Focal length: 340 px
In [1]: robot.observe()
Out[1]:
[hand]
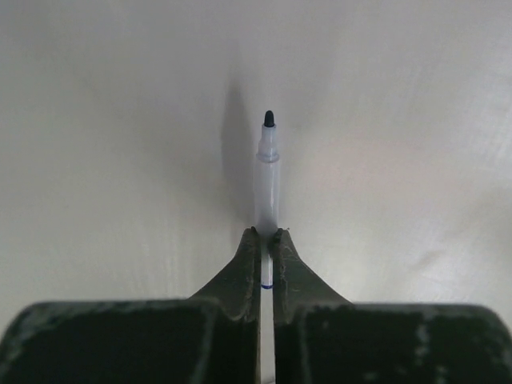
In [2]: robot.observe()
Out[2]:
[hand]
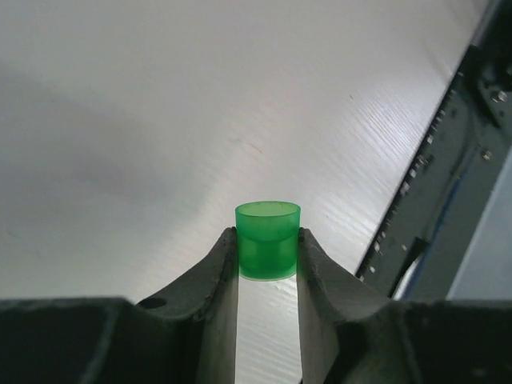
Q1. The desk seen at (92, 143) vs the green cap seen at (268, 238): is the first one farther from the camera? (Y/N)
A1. Y

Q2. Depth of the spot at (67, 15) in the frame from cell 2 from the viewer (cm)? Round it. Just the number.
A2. 15

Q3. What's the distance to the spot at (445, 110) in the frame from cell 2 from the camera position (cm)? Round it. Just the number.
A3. 28

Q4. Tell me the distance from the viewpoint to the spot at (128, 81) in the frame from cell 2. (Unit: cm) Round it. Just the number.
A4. 16

